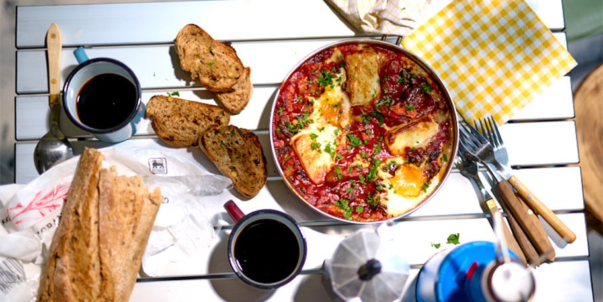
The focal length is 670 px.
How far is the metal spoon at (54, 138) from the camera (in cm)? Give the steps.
Opposite edges: (51, 23), (51, 168)
Physical size parallel to the image plane ≈ 18.4 cm
Size in pixels = 168 − 23 = 145 px
Depth = focal length × physical size ÷ size in pixels = 670 × 18.4 ÷ 145 = 85.0 cm
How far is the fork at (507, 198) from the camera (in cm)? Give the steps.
Opposite edges: (461, 122), (551, 262)
Physical size parallel to the image plane ≈ 20.9 cm
Size in pixels = √((551 − 461)² + (262 − 122)²) = 166 px
Depth = focal length × physical size ÷ size in pixels = 670 × 20.9 ÷ 166 = 84.4 cm
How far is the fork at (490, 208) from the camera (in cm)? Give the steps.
Opposite edges: (457, 150), (526, 262)
Physical size parallel to the image plane ≈ 16.8 cm
Size in pixels = √((526 − 457)² + (262 − 150)²) = 132 px
Depth = focal length × physical size ÷ size in pixels = 670 × 16.8 ÷ 132 = 85.3 cm
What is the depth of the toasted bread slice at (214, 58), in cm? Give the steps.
Opposite edges: (176, 35), (241, 80)
Physical size parallel to the image plane ≈ 9.9 cm
Size in pixels = √((241 − 176)² + (80 − 35)²) = 79 px
Depth = focal length × physical size ÷ size in pixels = 670 × 9.9 ÷ 79 = 84.0 cm
